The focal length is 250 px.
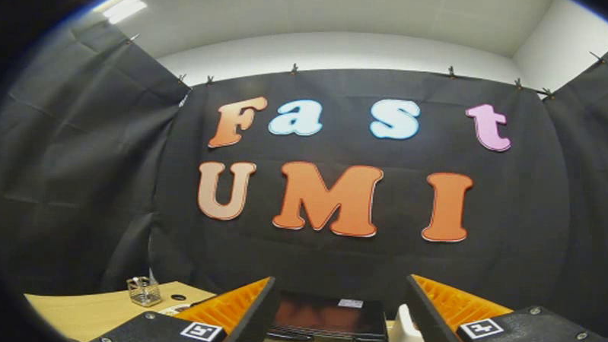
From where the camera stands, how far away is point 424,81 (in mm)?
884

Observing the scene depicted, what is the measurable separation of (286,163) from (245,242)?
1.207 feet

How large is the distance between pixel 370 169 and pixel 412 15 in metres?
1.650

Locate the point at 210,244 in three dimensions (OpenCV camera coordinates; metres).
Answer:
(-0.395, 0.331, 0.937)

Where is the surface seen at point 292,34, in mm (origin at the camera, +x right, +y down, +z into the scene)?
(-145, -1316, 1803)

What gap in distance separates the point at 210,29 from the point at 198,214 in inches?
73.92

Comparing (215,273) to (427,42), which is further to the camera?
(427,42)

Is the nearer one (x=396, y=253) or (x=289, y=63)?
(x=396, y=253)

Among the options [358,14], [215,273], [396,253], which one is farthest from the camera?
[358,14]

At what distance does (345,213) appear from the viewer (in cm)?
79.8

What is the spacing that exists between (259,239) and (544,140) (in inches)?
49.69

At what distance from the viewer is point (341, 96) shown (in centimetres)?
94.3

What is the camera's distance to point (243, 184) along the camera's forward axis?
0.947 m

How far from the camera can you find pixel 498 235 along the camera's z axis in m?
0.632

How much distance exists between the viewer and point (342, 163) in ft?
2.800

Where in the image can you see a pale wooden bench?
(100, 314)

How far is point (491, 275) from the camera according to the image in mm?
597

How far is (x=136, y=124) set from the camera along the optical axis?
1008 millimetres
